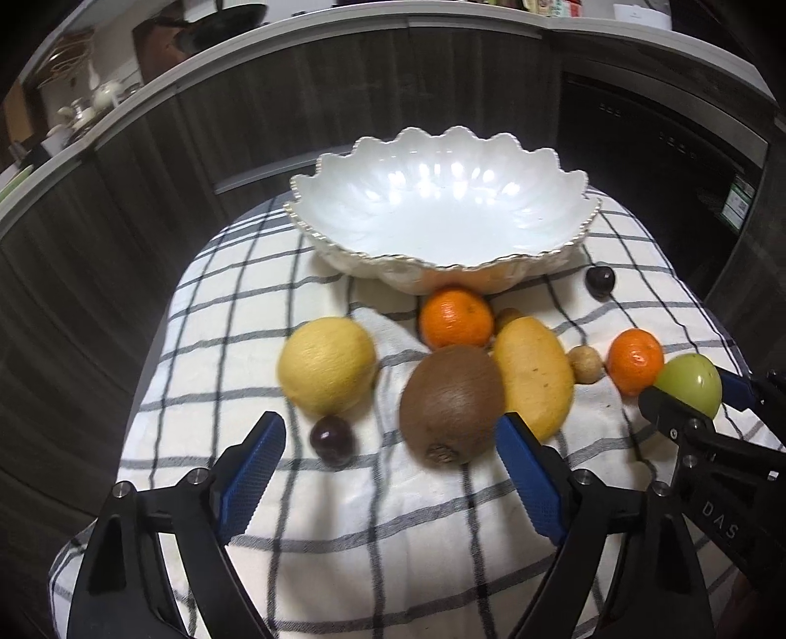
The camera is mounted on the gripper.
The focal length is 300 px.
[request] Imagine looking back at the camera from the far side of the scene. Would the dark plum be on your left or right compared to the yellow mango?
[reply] Right.
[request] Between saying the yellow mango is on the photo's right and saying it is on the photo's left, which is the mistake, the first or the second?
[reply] The second.
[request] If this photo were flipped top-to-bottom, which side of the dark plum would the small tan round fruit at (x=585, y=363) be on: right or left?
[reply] Right.
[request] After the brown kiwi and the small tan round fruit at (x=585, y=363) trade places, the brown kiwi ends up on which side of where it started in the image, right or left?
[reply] Right.
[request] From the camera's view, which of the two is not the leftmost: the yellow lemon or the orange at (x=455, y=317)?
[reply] The orange.
